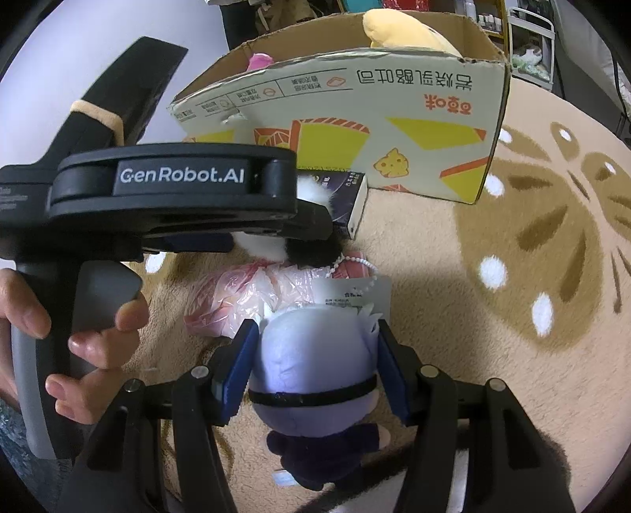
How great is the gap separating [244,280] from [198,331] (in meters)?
0.053

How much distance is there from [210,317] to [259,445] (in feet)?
0.304

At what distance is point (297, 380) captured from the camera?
0.281 ft

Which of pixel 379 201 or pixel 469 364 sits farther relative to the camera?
pixel 379 201

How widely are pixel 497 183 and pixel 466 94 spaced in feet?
0.342

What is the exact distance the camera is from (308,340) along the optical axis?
94 mm

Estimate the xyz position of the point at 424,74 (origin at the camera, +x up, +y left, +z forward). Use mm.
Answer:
(85, -50, 78)

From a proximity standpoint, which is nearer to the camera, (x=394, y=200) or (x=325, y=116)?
(x=325, y=116)

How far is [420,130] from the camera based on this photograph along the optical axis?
0.111m

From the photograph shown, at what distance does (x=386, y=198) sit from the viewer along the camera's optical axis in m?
0.173

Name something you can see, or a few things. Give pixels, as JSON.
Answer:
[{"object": "bead chain", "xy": [362, 261]}]

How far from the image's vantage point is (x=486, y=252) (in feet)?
0.430

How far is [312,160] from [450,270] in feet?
0.406

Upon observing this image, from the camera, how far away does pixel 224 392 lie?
0.220 feet

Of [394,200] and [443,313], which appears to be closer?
[443,313]

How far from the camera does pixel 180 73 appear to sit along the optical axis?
0.752 metres

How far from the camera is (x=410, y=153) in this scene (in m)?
0.131

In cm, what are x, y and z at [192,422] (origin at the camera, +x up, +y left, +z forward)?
(-4.4, 3.4, 5.0)
